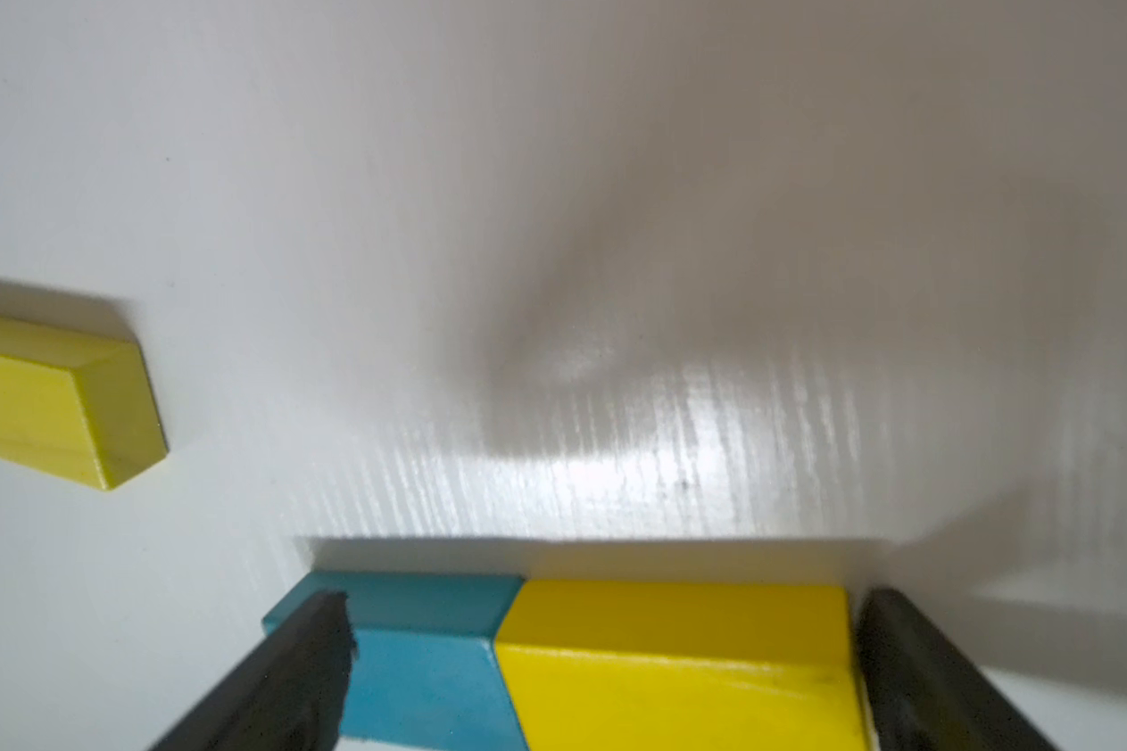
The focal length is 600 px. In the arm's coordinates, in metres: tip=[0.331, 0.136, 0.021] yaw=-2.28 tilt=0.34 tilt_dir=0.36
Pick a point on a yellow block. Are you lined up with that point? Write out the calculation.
Yellow block: pixel (685, 702)
Where the gripper would land: (609, 602)
Error right in the image ≈ 0.014 m
Error up in the image ≈ -0.009 m
Image right, in the arm's axes = (cos(yaw), sin(yaw)) = (cos(-2.28), sin(-2.28)) = (-0.651, -0.759)
Image up, in the arm's axes = (-sin(yaw), cos(yaw)) = (0.759, -0.651)
Move = error right * image right + error up * image up = 0.014 * (-0.651, -0.759) + (-0.009) * (0.759, -0.651) = (-0.016, -0.005) m
New position = tip + move = (0.331, 0.136) + (-0.016, -0.005) = (0.315, 0.131) m
Length of the move = sqrt((-0.016)^2 + (-0.005)^2) = 0.017 m
Lined up (within 0.02 m)? 0.017 < 0.02, so yes
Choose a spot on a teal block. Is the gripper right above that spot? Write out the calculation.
Teal block: pixel (428, 682)
Where the gripper would land: (609, 602)
Error right in the image ≈ -0.034 m
Error up in the image ≈ -0.023 m
Image right, in the arm's axes = (cos(yaw), sin(yaw)) = (cos(-2.28), sin(-2.28)) = (-0.651, -0.759)
Image up, in the arm's axes = (-sin(yaw), cos(yaw)) = (0.759, -0.651)
Move = error right * image right + error up * image up = -0.034 * (-0.651, -0.759) + (-0.023) * (0.759, -0.651) = (0.005, 0.041) m
New position = tip + move = (0.331, 0.136) + (0.005, 0.041) = (0.336, 0.177) m
Length of the move = sqrt(0.005^2 + 0.041^2) = 0.041 m
Lined up (within 0.02 m)? 0.041 >= 0.02, so no
